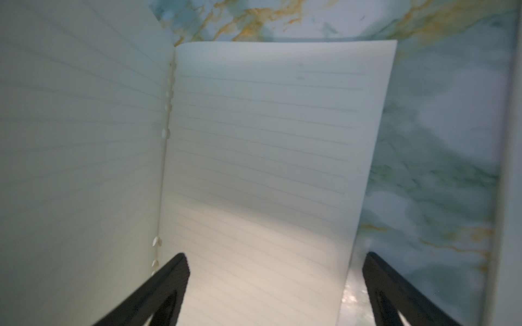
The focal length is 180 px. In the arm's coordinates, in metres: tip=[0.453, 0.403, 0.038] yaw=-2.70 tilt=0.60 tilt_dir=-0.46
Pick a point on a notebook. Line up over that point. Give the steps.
Notebook: at (204, 147)
Going straight down, the gripper lands at: (281, 246)
Offset right in the picture ≈ -0.059 m
Offset up in the picture ≈ 0.059 m
Picture right, in the arm's axes = (cos(yaw), sin(yaw)) = (cos(-2.70), sin(-2.70)) = (-0.904, -0.427)
Picture up, in the arm's axes = (-sin(yaw), cos(yaw)) = (0.427, -0.904)
Move = offset right * picture right + offset up * picture up = -0.059 * (-0.904, -0.427) + 0.059 * (0.427, -0.904) = (0.079, -0.028) m
Target = tip + move = (0.453, 0.403) + (0.079, -0.028) = (0.532, 0.375) m
Distance to move = sqrt(0.079^2 + (-0.028)^2) = 0.084 m
Lined up to begin with (within 0.02 m)? 0.084 >= 0.02, so no
